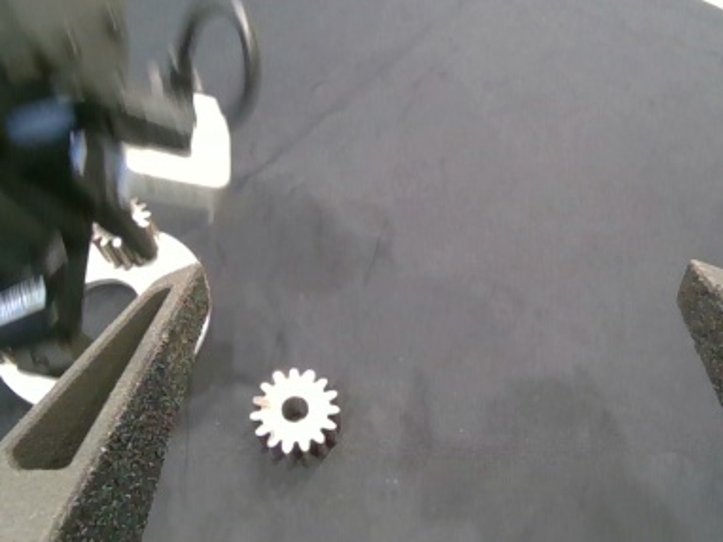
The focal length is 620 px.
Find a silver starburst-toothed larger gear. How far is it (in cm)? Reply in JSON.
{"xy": [296, 412], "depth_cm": 36.3}
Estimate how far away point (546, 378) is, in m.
0.401
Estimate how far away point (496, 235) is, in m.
0.454
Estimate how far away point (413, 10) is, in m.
0.577
